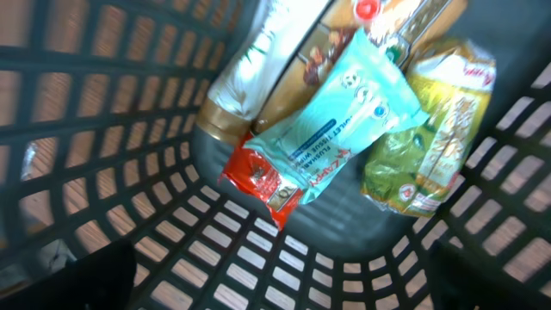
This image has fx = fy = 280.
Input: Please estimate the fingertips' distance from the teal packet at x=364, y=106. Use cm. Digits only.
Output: 14.3
